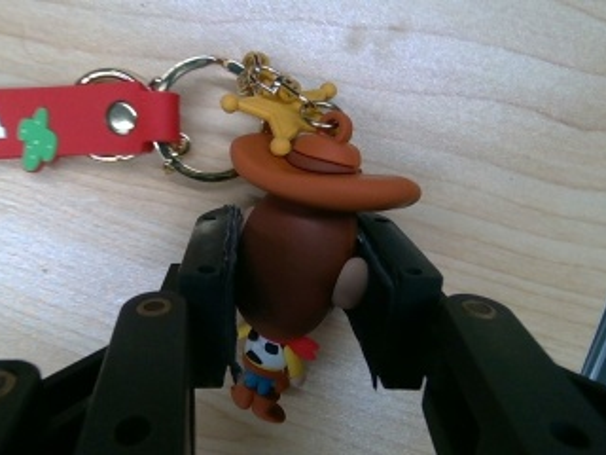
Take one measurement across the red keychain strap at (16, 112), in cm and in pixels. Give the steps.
Actual size ≈ 1.6 cm
Endpoints: (16, 89), (18, 155)
Size in pixels = √((18 - 16)² + (155 - 89)²) = 66 px
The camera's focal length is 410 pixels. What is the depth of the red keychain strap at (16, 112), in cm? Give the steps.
Distance from the camera = focal length · actual size / size in pixels = 410 · 1.6 / 66 = 9.9 cm
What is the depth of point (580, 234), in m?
0.11
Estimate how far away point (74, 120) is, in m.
0.10
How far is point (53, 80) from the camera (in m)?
0.10
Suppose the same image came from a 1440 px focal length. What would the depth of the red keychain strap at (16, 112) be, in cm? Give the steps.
Distance from the camera = focal length · actual size / size in pixels = 1440 · 1.6 / 66 = 34.9 cm
